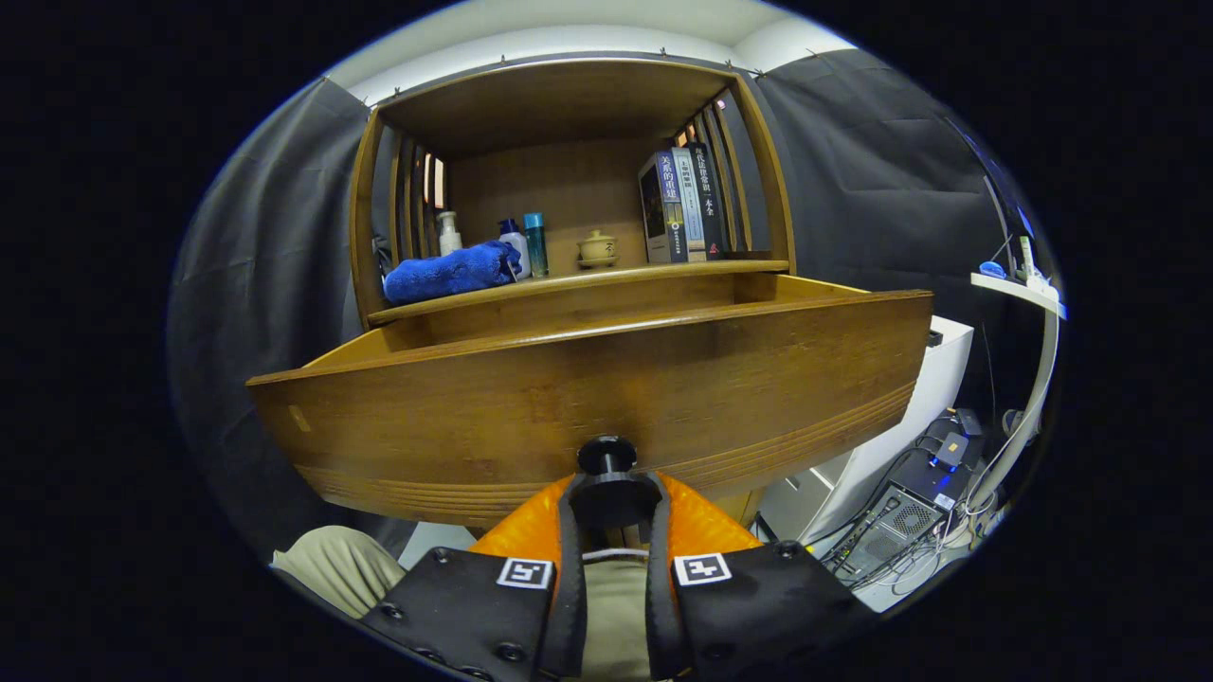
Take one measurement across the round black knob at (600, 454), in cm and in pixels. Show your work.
True size ≈ 2.7 cm
Edge pixels: (577, 457), (635, 451)
Size in pixels = sqrt((635 - 577)^2 + (457 - 451)^2) = 58 px
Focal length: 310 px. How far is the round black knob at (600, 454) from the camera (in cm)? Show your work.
Depth = focal length * true size / size in pixels = 310 * 2.7 / 58 = 14.4 cm
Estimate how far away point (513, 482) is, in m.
0.149
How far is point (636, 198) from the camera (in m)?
0.583
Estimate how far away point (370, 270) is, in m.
0.276
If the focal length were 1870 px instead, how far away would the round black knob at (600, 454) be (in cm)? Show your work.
Depth = focal length * true size / size in pixels = 1870 * 2.7 / 58 = 87.1 cm
